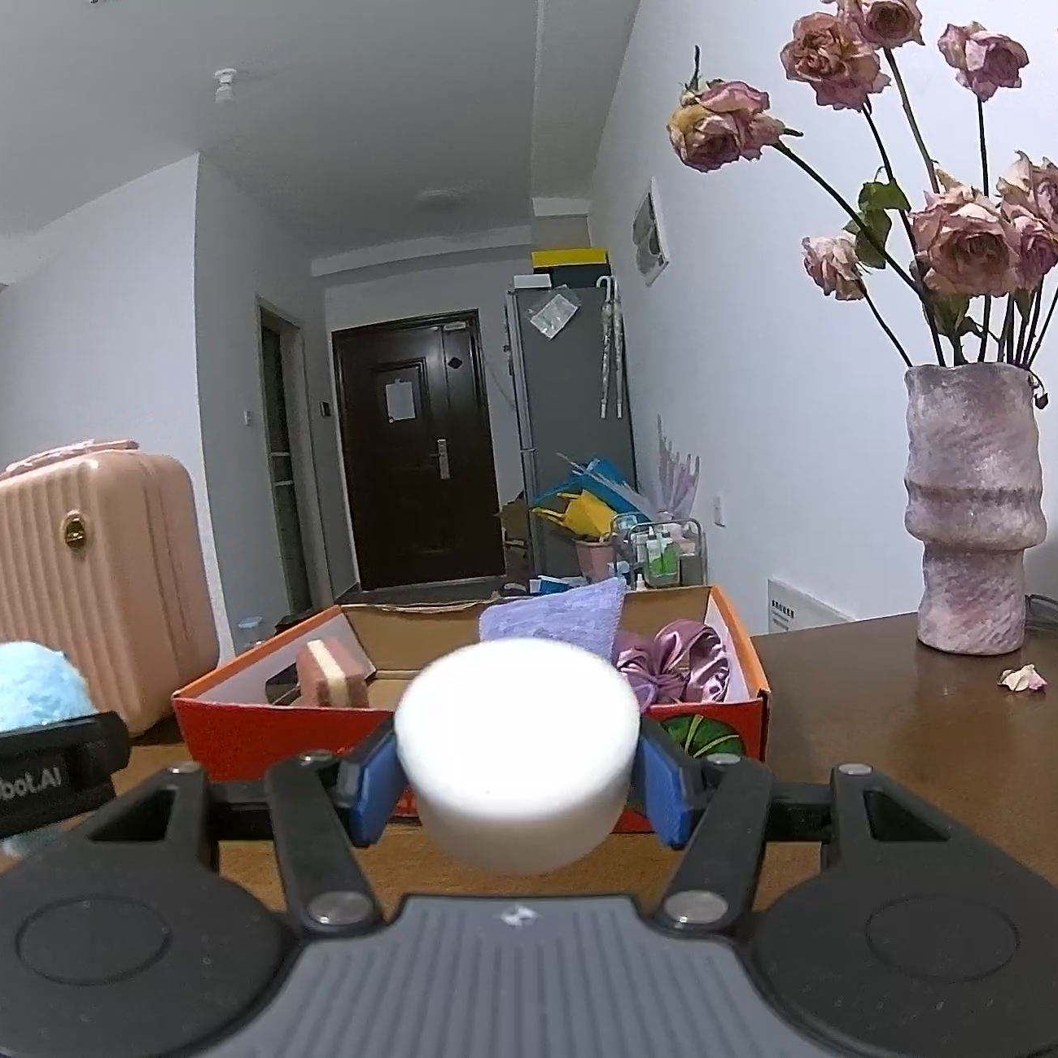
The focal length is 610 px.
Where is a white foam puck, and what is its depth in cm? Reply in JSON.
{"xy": [515, 753], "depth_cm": 11.9}
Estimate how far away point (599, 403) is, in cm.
290.4
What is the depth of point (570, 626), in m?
0.331
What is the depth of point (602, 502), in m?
2.574
